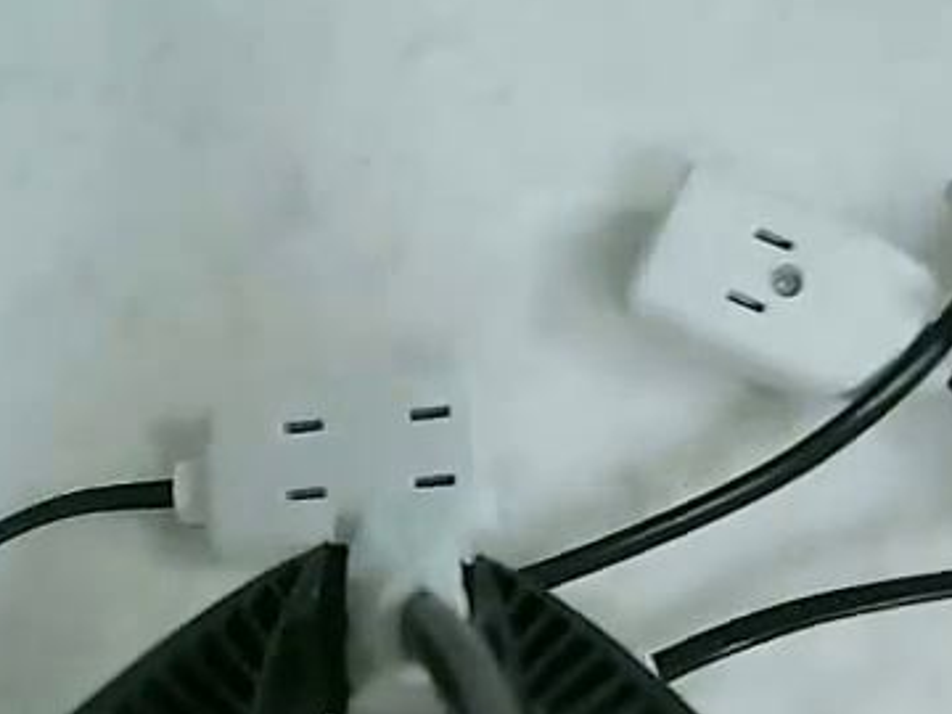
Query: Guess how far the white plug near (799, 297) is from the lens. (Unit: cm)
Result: The depth is 20.1 cm.
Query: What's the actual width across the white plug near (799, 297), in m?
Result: About 0.029 m, judging by the image.
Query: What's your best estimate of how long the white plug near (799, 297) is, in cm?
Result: 4.4 cm.
